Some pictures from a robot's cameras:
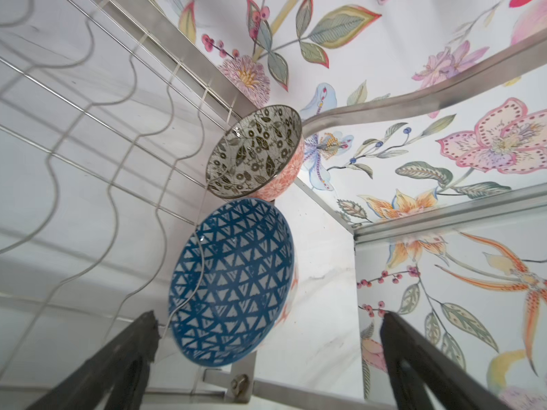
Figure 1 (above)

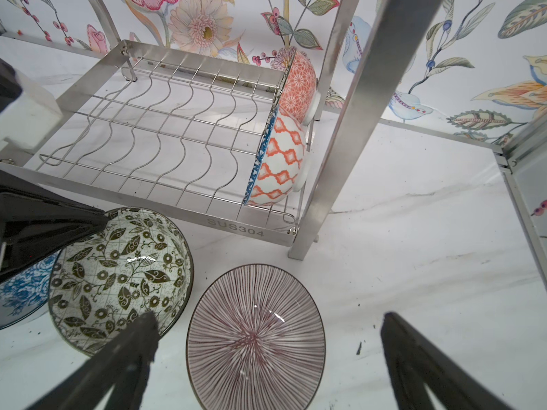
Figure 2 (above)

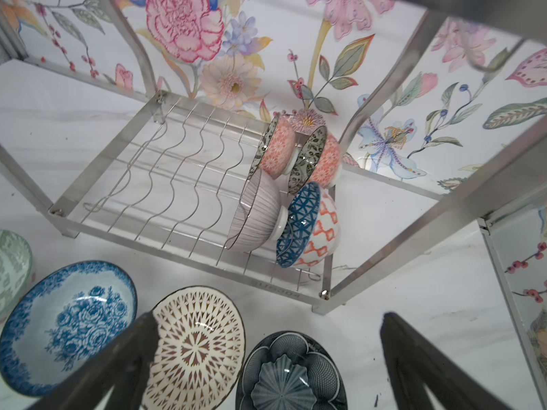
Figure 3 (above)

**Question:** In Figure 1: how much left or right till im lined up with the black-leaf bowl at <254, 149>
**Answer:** 1.3 cm to the left

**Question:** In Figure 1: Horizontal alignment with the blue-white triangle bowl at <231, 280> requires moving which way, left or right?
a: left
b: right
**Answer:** a: left

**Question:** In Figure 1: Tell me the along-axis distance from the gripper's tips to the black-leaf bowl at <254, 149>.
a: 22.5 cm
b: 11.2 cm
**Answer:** a: 22.5 cm

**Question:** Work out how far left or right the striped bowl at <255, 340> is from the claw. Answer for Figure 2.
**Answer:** 1.0 cm to the left

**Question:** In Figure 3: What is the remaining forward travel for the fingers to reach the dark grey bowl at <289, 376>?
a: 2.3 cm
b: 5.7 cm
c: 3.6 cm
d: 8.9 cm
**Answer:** d: 8.9 cm

